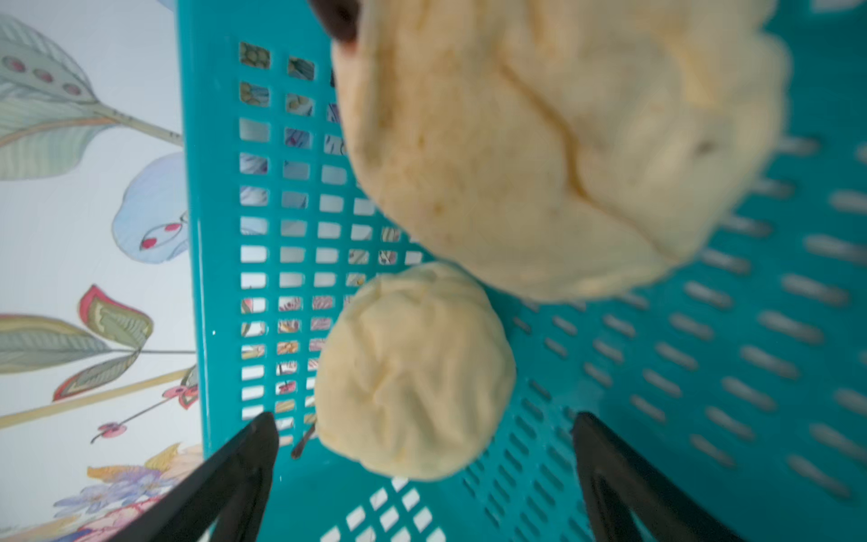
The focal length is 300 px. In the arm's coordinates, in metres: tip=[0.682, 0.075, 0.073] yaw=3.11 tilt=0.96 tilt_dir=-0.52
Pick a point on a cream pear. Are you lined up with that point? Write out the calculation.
Cream pear: at (412, 370)
Spot straight below the gripper: (425, 432)
Offset right in the image ≈ 0.004 m
Offset up in the image ≈ 0.022 m
Image right, in the arm's axes = (cos(yaw), sin(yaw)) = (cos(3.11), sin(3.11)) = (-1.000, 0.032)
Image up, in the arm's axes = (-sin(yaw), cos(yaw)) = (-0.032, -1.000)
Move = offset right × image right + offset up × image up = 0.004 × (-1.000, 0.032) + 0.022 × (-0.032, -1.000) = (-0.005, -0.022) m
New position = tip + move = (0.682, 0.075) + (-0.005, -0.022) = (0.677, 0.053) m
Distance to move = √((-0.005)² + (-0.022)²) = 0.023 m
Lined up (within 0.02 m)? 0.023 ≥ 0.02, so no
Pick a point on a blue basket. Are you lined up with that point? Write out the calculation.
Blue basket: at (216, 188)
Spot straight below the gripper: (425, 432)
Offset right in the image ≈ -0.056 m
Offset up in the image ≈ 0.072 m
Image right, in the arm's axes = (cos(yaw), sin(yaw)) = (cos(3.11), sin(3.11)) = (-1.000, 0.032)
Image up, in the arm's axes = (-sin(yaw), cos(yaw)) = (-0.032, -1.000)
Move = offset right × image right + offset up × image up = -0.056 × (-1.000, 0.032) + 0.072 × (-0.032, -1.000) = (0.054, -0.074) m
New position = tip + move = (0.682, 0.075) + (0.054, -0.074) = (0.736, 0.001) m
Distance to move = √(0.054² + (-0.074)²) = 0.092 m
Lined up (within 0.02 m)? 0.092 ≥ 0.02, so no
